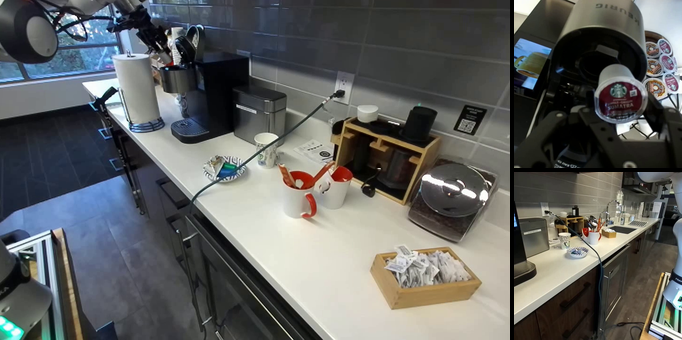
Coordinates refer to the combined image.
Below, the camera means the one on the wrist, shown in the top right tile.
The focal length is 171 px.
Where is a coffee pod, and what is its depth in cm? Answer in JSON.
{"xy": [621, 99], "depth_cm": 14.6}
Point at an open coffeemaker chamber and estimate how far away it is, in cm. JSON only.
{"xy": [594, 63], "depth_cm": 22.2}
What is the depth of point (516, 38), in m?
0.296
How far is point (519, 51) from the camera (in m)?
0.280
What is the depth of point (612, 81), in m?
0.140
